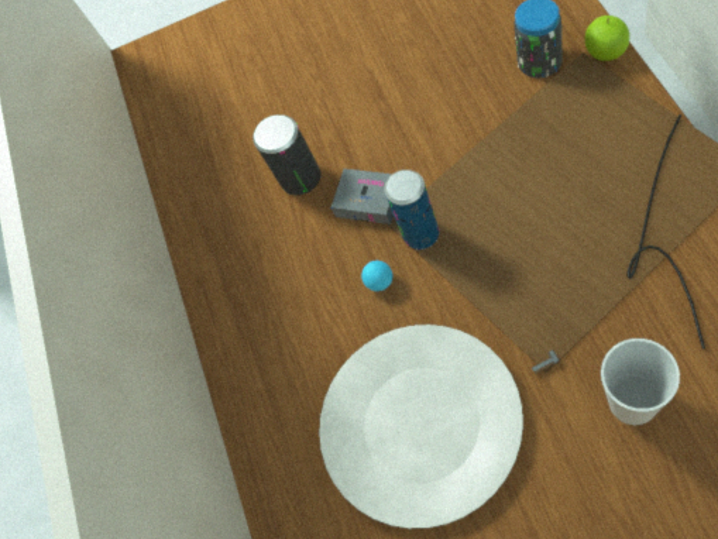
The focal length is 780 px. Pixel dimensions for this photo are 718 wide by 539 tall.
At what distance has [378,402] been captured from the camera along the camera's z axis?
1025 millimetres

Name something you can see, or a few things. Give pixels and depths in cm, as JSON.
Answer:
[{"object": "jar", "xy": [538, 37], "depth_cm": 111.4}, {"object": "cup", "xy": [639, 380], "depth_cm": 95.0}, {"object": "box", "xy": [363, 196], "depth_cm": 113.9}, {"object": "ball", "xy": [377, 275], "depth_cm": 106.6}]

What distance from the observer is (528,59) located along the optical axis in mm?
1160

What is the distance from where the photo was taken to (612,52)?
113.7 centimetres

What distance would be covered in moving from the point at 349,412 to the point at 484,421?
17.7 cm

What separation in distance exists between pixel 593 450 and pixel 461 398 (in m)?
0.176

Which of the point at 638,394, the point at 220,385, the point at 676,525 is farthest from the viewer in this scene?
the point at 220,385

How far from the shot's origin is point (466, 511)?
3.025ft

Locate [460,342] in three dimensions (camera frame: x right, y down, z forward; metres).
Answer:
(0.134, 0.096, 1.020)

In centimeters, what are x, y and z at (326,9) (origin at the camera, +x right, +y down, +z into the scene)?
(-5.5, -45.2, 136.6)

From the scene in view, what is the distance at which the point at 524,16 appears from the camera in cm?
111.7

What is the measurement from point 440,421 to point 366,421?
0.098m

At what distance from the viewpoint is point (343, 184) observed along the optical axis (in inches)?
45.55

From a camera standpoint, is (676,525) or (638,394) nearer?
(676,525)

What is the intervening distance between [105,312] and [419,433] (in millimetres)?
405

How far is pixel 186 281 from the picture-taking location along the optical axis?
3.892 feet

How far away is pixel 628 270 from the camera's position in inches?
39.97
